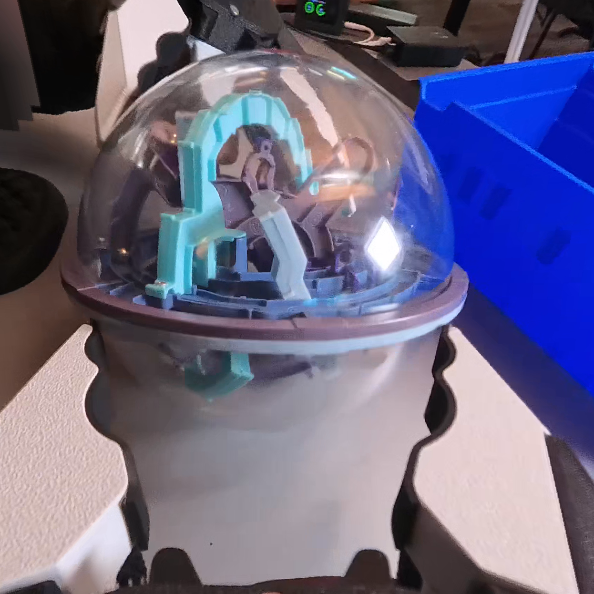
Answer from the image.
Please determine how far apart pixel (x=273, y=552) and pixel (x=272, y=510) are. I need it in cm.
Measured in 3D, the distance from pixel (x=273, y=552) to pixel (x=272, y=510) is 1.9 centimetres.
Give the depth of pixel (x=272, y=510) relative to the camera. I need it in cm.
The estimated depth of pixel (x=272, y=510) from the camera is 17.9 centimetres.
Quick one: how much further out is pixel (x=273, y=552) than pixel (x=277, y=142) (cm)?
Pixel (x=273, y=552) sits deeper in the scene than pixel (x=277, y=142), by 3.4 centimetres.
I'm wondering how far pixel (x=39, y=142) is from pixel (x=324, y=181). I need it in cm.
The estimated distance from pixel (x=39, y=142) to pixel (x=324, y=181) is 35.9 centimetres.
